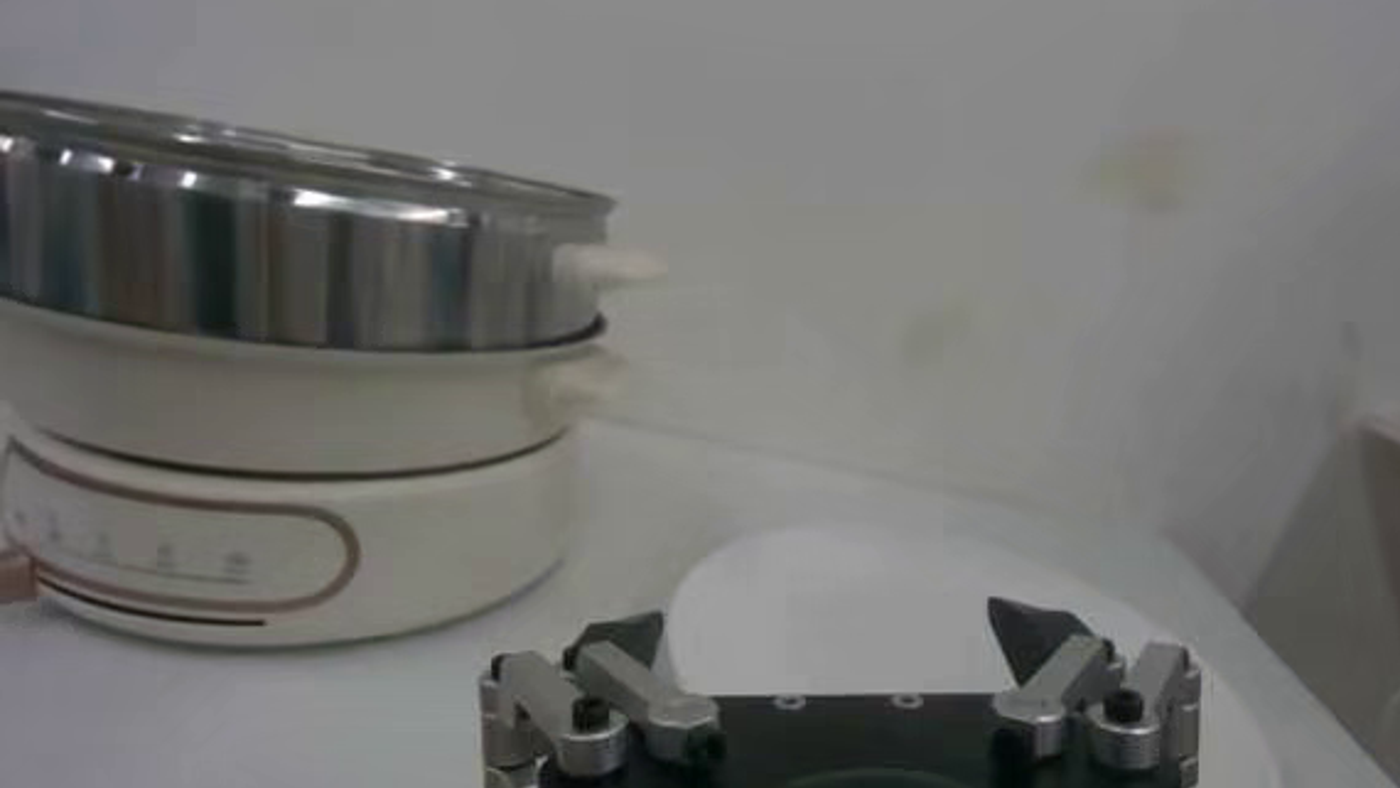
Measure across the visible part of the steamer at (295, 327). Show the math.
Actual span ≈ 22.3 cm
Edges: (241, 645), (328, 142)
Span in the image = sqrt((328 - 241)^2 + (645 - 142)^2) = 510 px
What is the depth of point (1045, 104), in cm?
70.1
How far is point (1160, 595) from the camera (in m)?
0.635
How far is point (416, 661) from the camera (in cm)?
38.6
